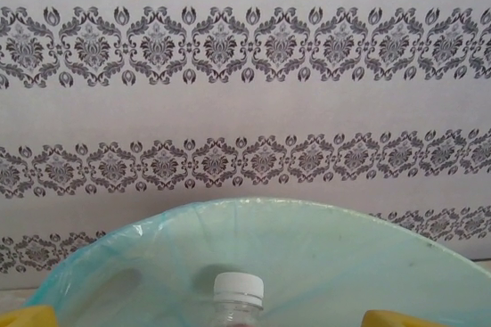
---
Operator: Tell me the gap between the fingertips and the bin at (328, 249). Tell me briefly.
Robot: Approximately 155 mm.
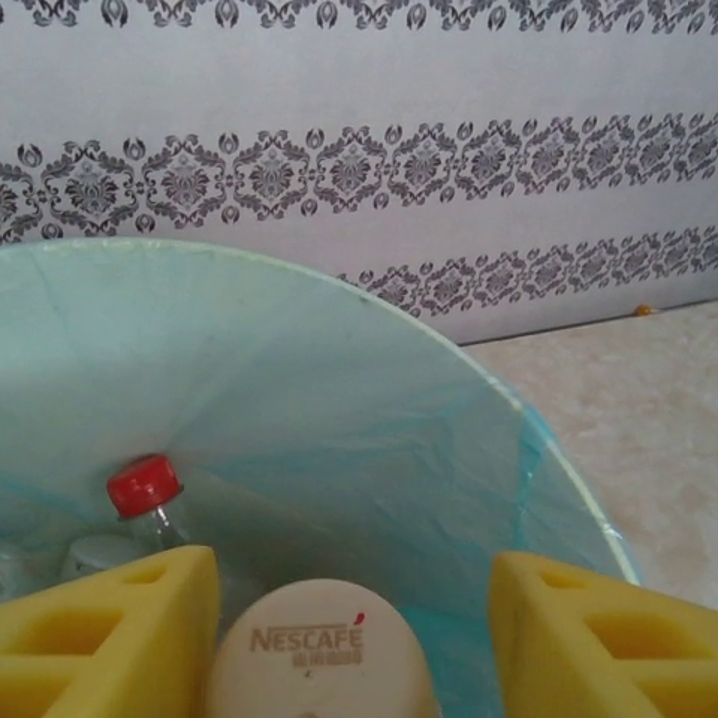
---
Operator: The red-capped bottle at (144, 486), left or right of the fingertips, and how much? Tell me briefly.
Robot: Roughly 93 mm left.
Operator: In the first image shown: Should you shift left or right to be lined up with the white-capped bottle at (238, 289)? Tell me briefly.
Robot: Looks like right.
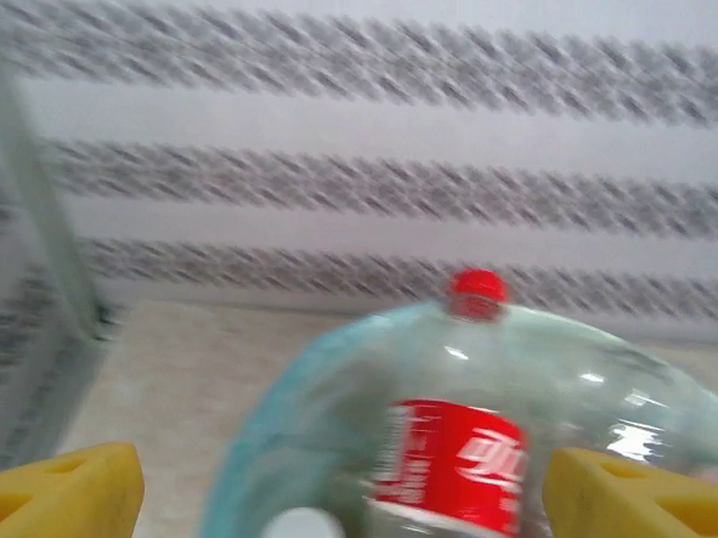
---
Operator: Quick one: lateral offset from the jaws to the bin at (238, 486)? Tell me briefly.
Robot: Probably 41 mm left.
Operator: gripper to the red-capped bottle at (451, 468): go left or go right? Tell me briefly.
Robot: Right, as far as I can tell.
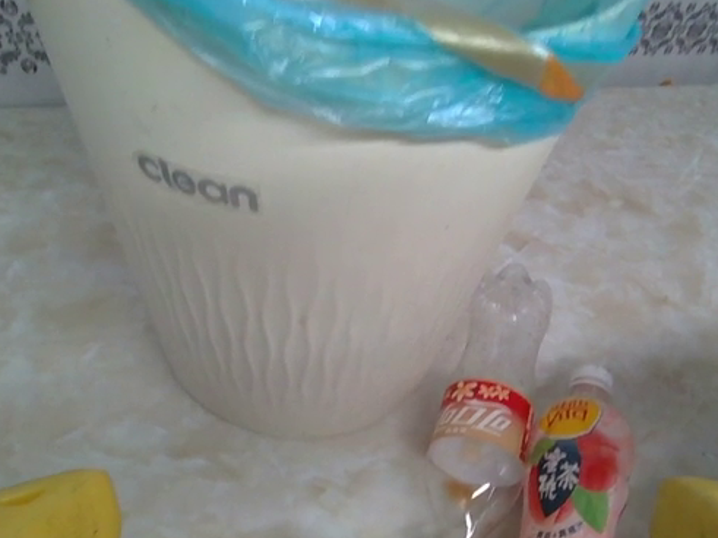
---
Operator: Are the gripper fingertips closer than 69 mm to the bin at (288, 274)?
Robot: No.
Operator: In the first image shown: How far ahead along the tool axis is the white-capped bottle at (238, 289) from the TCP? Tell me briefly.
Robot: 107 mm from the fingertips.
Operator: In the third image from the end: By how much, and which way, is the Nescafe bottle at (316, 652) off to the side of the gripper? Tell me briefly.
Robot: About 5 mm left.
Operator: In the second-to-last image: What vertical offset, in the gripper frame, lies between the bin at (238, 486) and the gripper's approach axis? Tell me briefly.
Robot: Roughly 78 mm down.
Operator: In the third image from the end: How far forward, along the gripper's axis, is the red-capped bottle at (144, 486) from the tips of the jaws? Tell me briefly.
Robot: The red-capped bottle at (144, 486) is 141 mm ahead.
